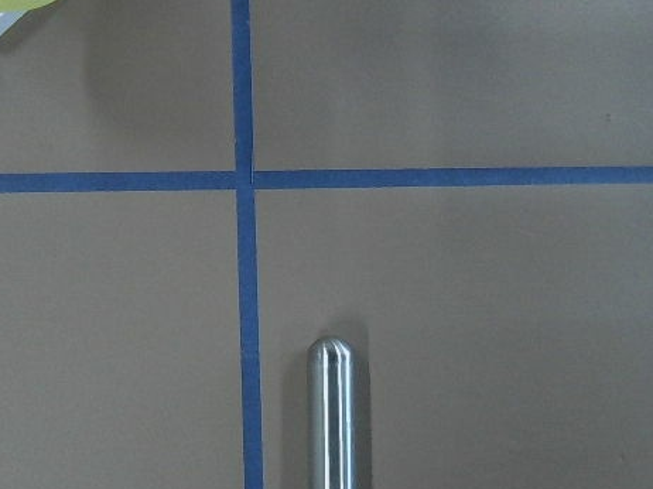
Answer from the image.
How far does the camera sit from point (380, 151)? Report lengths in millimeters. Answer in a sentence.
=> Along the camera's viewing axis, point (380, 151) is 362 millimeters out.
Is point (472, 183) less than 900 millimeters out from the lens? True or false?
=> True.
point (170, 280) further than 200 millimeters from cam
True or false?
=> True.
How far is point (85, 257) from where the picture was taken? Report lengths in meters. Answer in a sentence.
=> Point (85, 257) sits 0.33 meters from the camera.
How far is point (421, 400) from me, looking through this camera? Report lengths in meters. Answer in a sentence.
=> In camera coordinates, point (421, 400) has a depth of 0.36 meters.
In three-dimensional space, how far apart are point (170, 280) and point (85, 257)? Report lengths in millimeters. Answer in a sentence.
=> The vector from point (170, 280) to point (85, 257) has a length of 45 millimeters.
